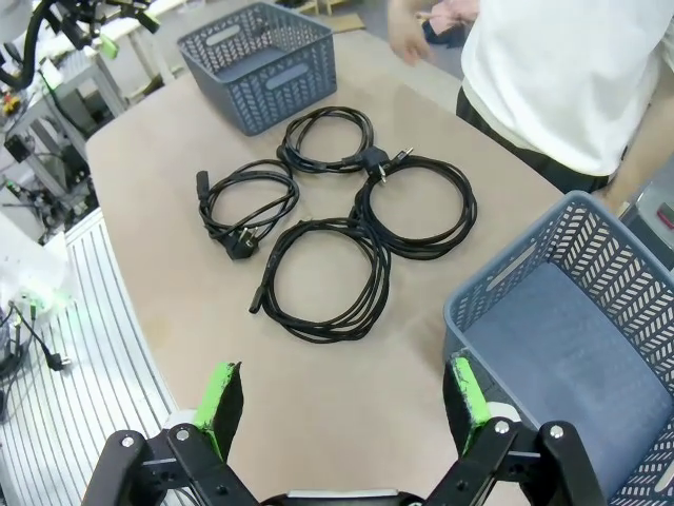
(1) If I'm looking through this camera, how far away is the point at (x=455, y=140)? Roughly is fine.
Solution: About 57 cm.
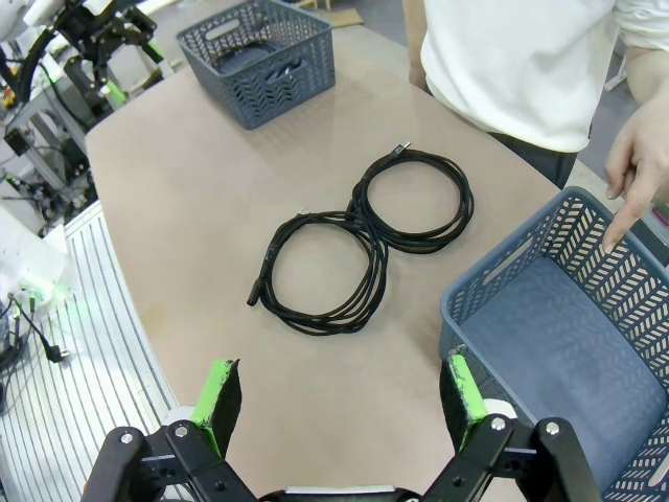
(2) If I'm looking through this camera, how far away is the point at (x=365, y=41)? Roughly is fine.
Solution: About 246 cm.
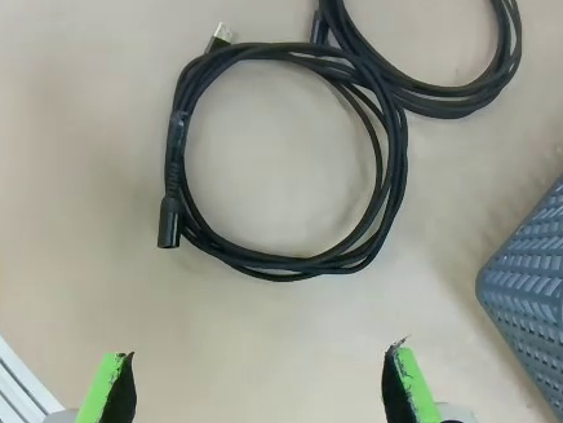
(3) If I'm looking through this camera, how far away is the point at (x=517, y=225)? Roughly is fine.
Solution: About 33 cm.
